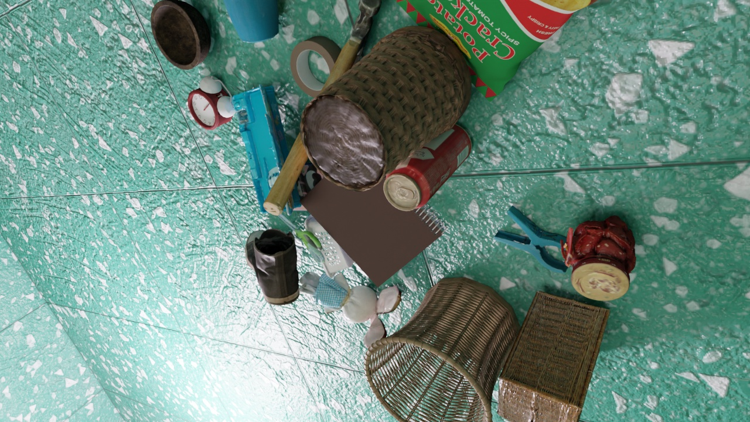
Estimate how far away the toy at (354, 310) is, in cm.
107.9
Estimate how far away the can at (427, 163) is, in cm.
76.1
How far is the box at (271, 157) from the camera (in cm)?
96.0
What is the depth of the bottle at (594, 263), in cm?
72.5
